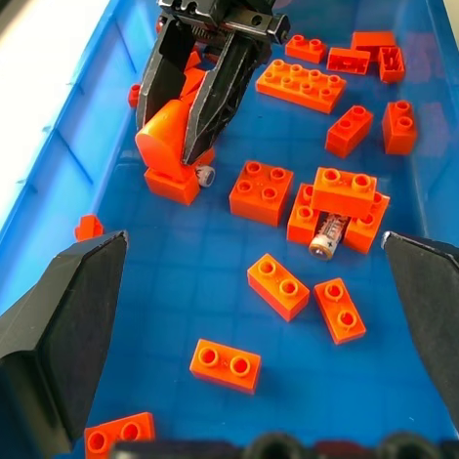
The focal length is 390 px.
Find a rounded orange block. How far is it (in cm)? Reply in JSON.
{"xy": [160, 139], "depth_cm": 20.5}
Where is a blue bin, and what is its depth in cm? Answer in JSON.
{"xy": [364, 390], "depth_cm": 17.9}
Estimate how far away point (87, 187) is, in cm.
23.5
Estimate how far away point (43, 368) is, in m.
0.06
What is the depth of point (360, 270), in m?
0.21
